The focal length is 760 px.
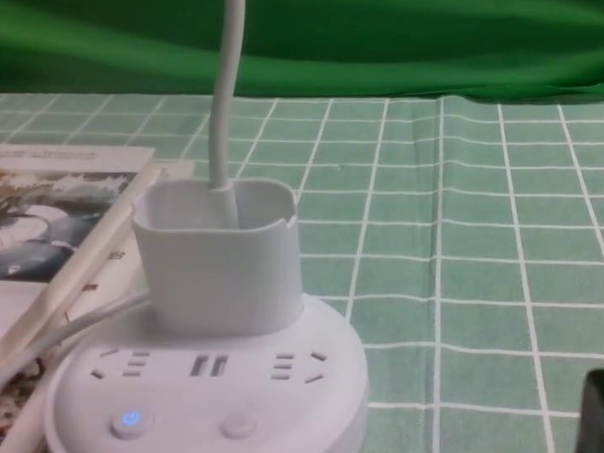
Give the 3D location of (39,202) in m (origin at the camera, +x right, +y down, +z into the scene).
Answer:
(-0.149, -0.014, 0.457)

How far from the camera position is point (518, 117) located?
590mm

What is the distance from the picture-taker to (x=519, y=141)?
55.5cm

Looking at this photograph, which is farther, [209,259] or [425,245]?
[425,245]

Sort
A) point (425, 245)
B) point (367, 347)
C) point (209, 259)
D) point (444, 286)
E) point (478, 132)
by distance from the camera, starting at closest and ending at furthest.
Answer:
point (209, 259), point (367, 347), point (444, 286), point (425, 245), point (478, 132)

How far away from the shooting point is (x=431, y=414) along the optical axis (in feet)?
1.106

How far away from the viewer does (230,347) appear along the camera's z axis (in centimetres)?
34.2

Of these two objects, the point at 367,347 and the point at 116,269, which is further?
the point at 116,269

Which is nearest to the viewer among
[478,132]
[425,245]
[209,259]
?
[209,259]

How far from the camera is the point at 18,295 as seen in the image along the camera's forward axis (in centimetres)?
38.0

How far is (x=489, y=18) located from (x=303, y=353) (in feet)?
1.325

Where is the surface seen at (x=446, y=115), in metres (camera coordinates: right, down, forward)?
(0.116, -0.089, 0.601)

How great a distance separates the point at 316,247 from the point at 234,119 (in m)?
0.204

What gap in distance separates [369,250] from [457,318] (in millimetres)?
79

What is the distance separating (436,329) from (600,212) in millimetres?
158

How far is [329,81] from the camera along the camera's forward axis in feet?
2.149

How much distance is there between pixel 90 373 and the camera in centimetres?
33.6

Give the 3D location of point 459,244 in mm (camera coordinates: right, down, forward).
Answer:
(94, 11, 447)

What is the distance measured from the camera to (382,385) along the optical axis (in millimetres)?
356

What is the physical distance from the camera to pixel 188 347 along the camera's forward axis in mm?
344

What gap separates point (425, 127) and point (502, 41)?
120 millimetres

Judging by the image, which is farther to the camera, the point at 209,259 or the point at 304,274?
the point at 304,274

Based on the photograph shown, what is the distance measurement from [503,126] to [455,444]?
1.050 feet
